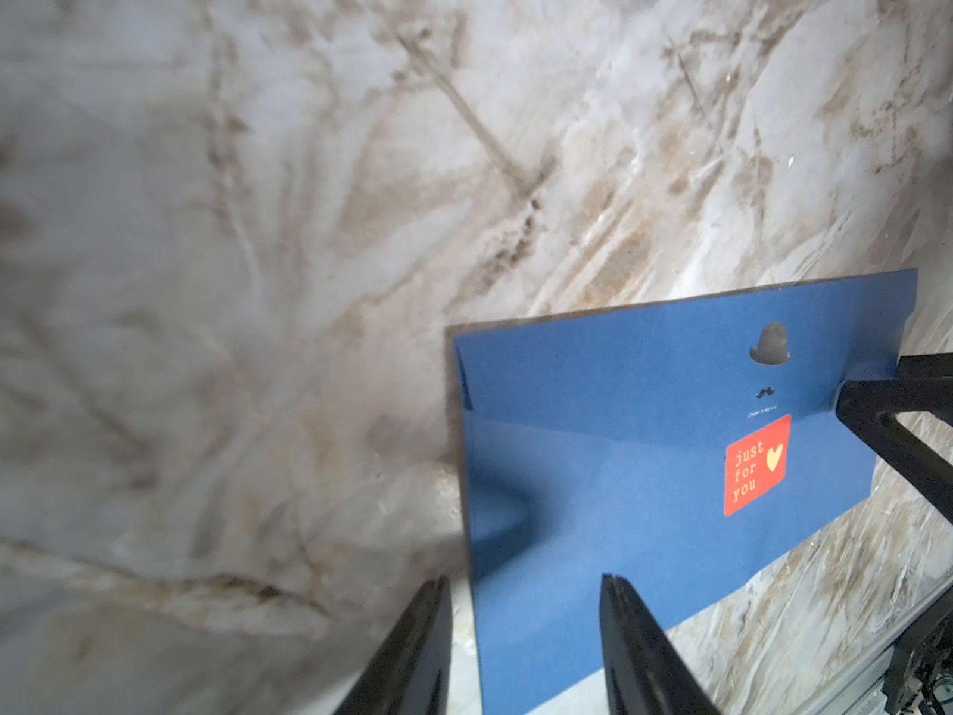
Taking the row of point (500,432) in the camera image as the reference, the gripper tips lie below it.
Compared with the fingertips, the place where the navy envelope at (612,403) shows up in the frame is higher.
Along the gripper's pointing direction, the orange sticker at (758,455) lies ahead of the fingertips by 5.5 cm.
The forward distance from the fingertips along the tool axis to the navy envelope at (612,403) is 2.9 cm.
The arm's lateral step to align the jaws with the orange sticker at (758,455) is 8.4 cm to the right.
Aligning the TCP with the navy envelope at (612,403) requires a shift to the right.
